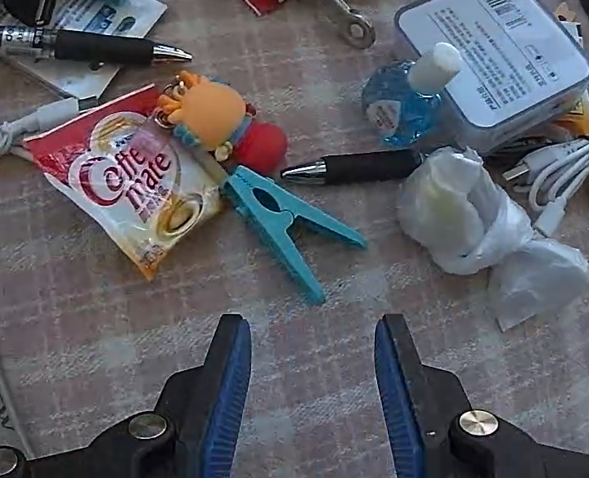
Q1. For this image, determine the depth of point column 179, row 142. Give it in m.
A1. 0.171 m.

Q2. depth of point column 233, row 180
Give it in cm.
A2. 16.6 cm.

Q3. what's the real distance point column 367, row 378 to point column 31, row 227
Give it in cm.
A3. 13.1 cm.

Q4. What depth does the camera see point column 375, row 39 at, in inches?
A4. 7.7 in.

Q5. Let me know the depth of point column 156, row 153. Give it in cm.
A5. 16.6 cm.

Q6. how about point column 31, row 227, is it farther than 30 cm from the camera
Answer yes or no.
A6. No.

